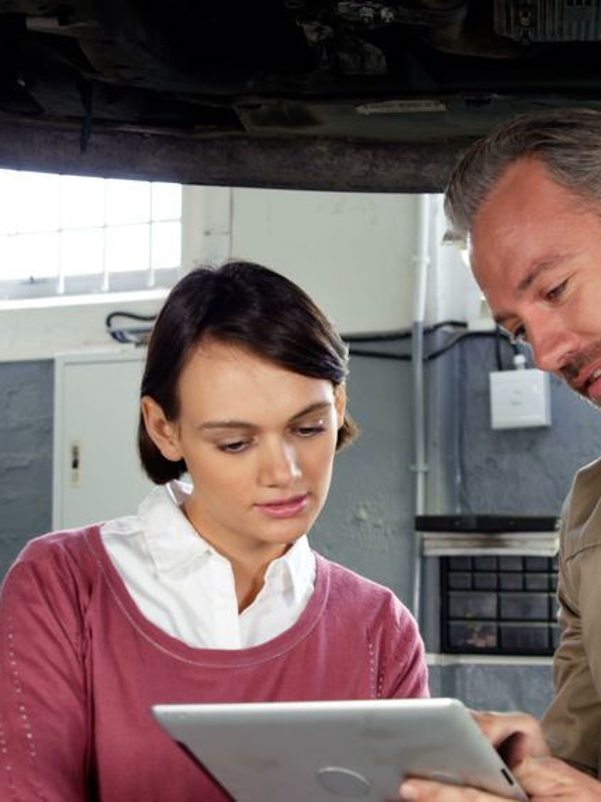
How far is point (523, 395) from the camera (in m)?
3.64
